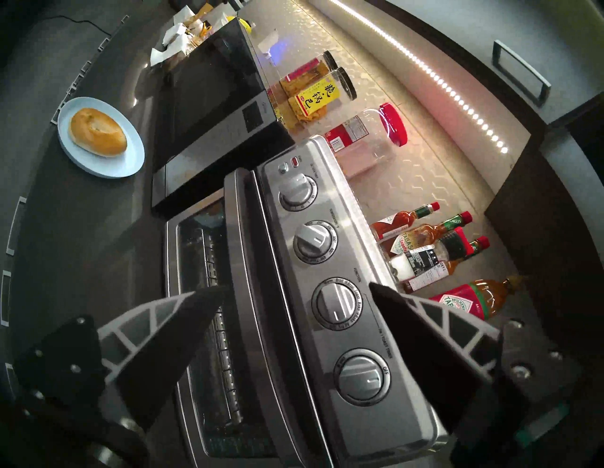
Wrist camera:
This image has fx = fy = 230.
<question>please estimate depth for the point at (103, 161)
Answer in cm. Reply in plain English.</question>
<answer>Estimated at 35.5 cm.</answer>
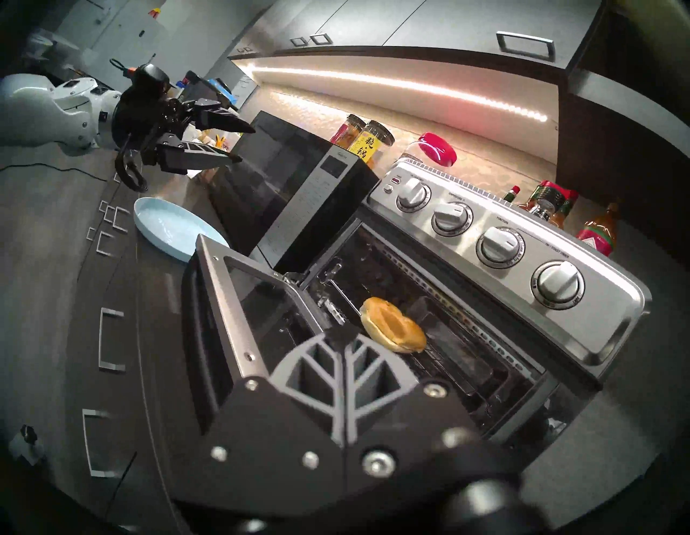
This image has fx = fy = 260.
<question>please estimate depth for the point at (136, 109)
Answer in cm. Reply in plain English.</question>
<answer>Estimated at 26.6 cm.</answer>
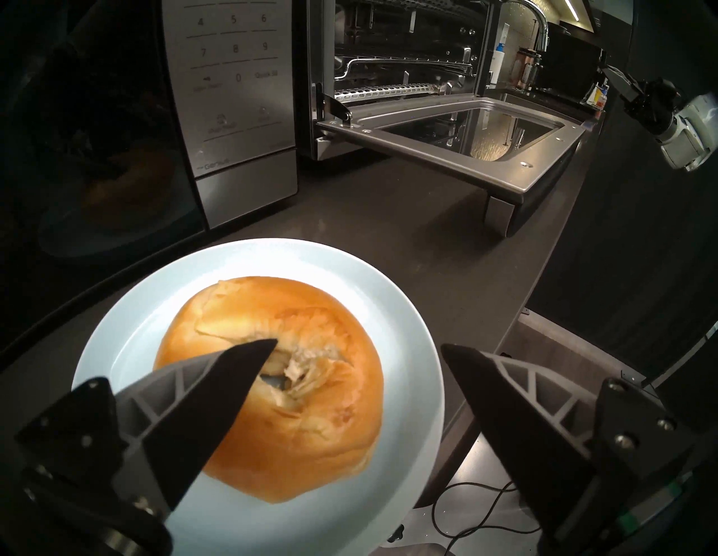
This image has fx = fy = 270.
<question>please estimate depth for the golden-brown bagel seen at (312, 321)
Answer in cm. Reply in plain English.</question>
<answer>Estimated at 10.8 cm.</answer>
